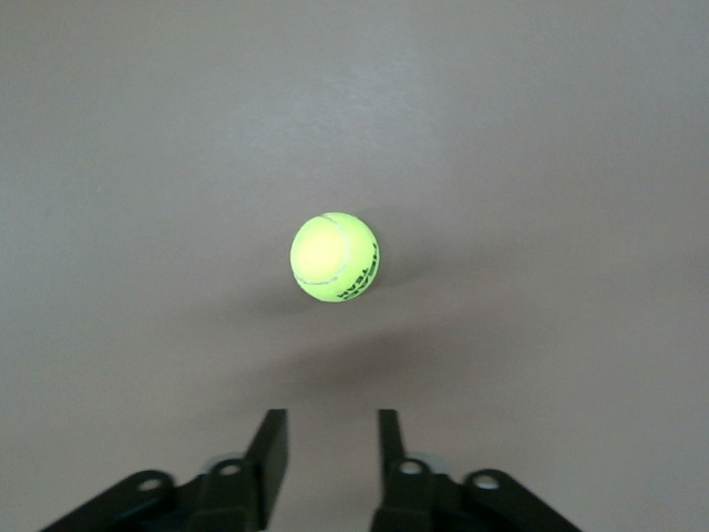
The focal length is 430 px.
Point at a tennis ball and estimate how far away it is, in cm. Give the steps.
Pixel: (334, 249)
Edges: (290, 257), (379, 257)
Span in the image = 379 - 290 = 89 px
Actual span ≈ 6.4 cm
Depth = focal length × actual span / span in the image = 430 × 6.4 / 89 = 30.9 cm
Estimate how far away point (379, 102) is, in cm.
32.8
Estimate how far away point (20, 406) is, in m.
0.37
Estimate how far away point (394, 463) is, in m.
0.12
